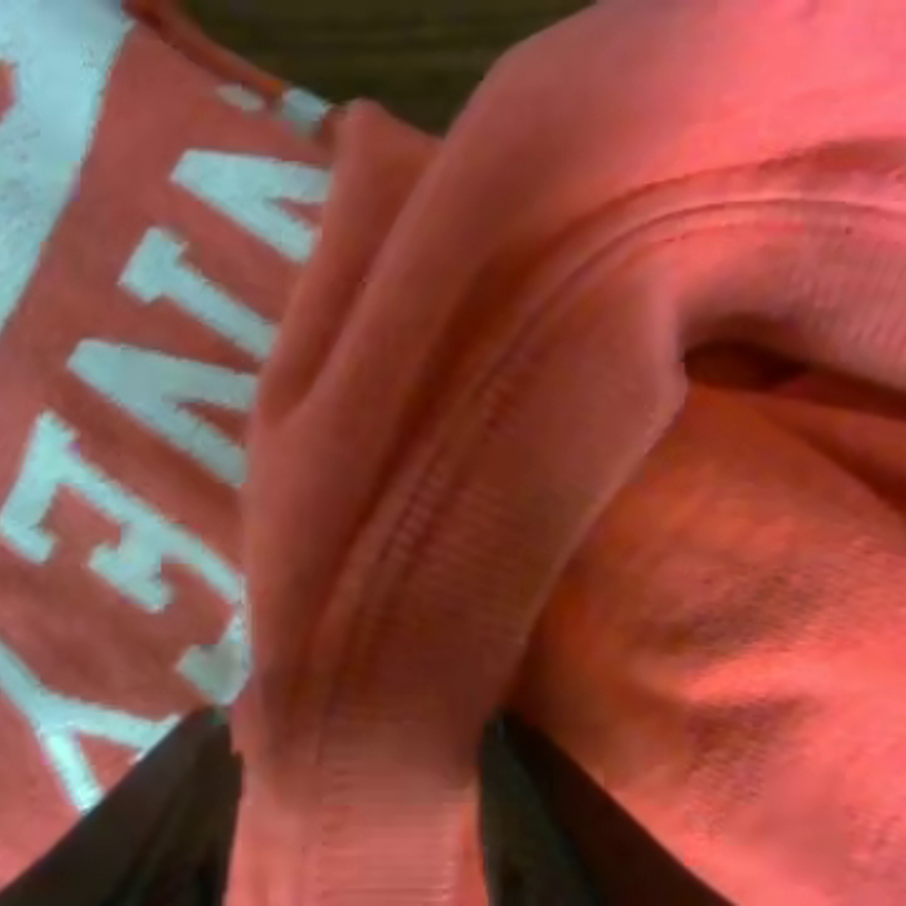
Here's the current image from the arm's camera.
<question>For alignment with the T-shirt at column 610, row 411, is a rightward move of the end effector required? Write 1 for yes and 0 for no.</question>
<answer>1</answer>
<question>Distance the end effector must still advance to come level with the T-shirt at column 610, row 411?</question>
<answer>Looks like 0.2 inches.</answer>
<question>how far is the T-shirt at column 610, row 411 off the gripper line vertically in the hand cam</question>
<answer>About 1.6 inches up.</answer>
